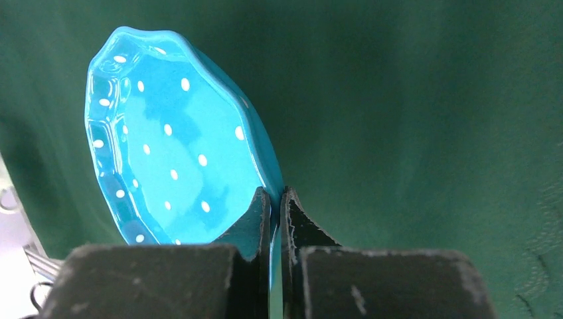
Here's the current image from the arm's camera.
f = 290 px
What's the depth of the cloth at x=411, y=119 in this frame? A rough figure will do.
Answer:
Depth: 0.19m.
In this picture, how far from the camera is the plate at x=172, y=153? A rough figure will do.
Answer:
I'd estimate 0.20m.
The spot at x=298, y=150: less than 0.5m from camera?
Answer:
Yes.
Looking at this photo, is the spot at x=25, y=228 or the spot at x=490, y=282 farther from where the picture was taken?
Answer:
I'd go with the spot at x=25, y=228.
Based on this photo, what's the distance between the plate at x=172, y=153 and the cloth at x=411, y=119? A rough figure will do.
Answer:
Best guess: 0.16m.
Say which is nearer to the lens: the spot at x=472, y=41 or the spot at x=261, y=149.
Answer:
The spot at x=261, y=149 sits closer.
